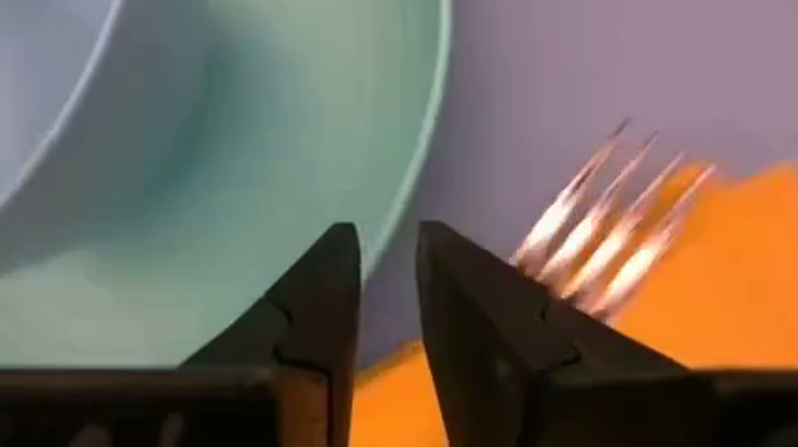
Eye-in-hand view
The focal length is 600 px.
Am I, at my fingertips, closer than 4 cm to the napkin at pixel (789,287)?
No.
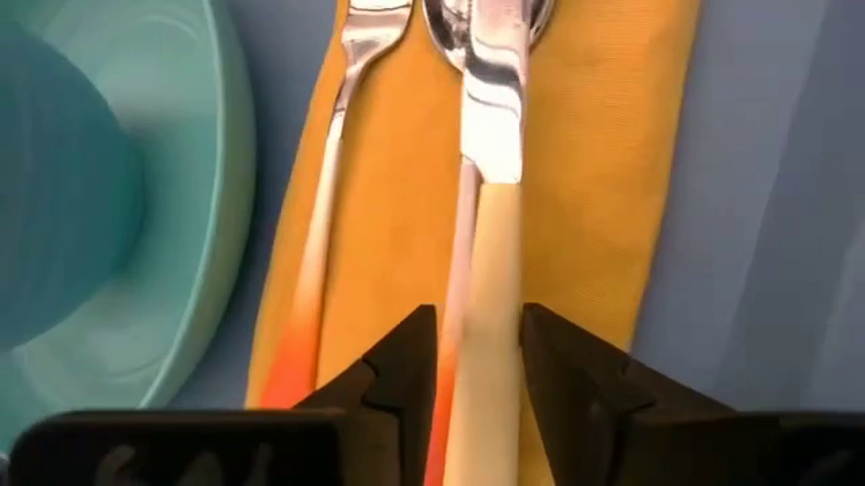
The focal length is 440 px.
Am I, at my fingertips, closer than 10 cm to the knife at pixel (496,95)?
Yes.
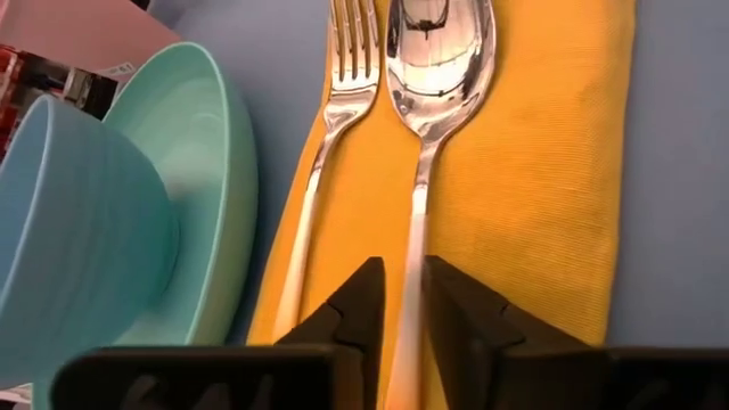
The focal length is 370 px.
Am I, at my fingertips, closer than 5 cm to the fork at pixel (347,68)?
No.
